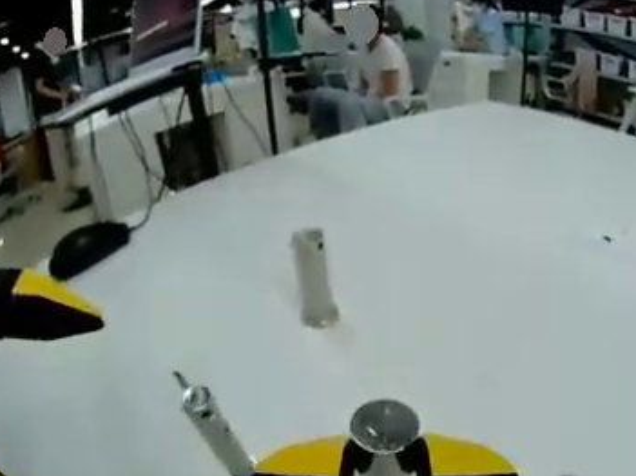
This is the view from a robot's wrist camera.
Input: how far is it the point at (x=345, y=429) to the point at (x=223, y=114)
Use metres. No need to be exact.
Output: 2.07
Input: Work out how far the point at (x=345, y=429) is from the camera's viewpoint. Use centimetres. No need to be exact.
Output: 18
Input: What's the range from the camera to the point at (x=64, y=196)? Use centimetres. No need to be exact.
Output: 310
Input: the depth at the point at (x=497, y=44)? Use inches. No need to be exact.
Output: 141
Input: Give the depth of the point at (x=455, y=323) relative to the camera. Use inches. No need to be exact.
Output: 9
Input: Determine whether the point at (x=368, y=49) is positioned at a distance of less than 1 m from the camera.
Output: no
